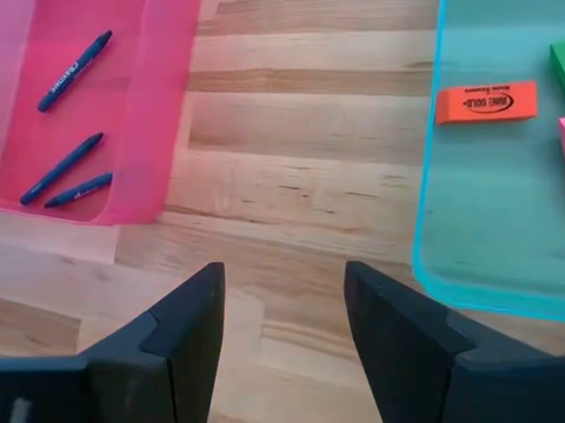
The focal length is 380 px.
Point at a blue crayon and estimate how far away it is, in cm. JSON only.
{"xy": [61, 86], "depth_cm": 31.2}
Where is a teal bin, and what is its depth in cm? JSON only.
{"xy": [519, 256], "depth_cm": 20.7}
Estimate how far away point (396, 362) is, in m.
0.08
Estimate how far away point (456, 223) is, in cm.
21.9
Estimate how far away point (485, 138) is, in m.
0.22
